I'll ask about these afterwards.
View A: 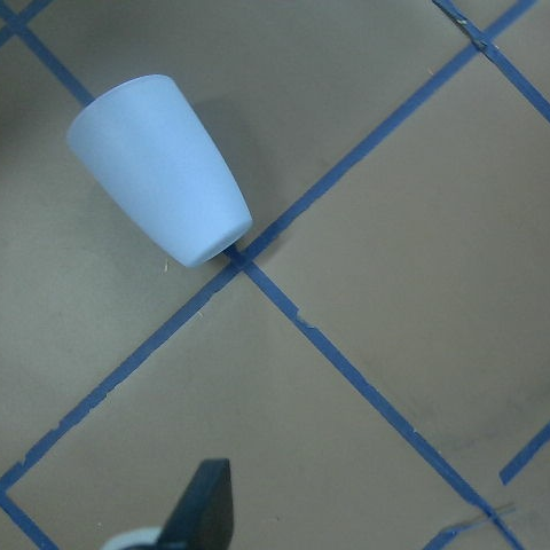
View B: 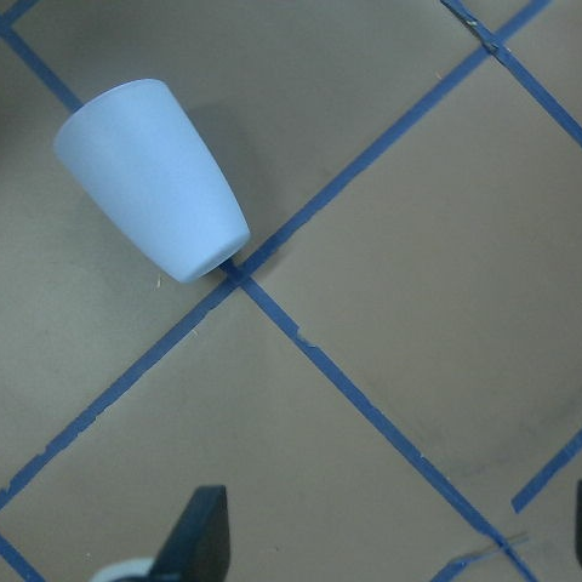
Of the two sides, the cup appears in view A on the left.
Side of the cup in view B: left.
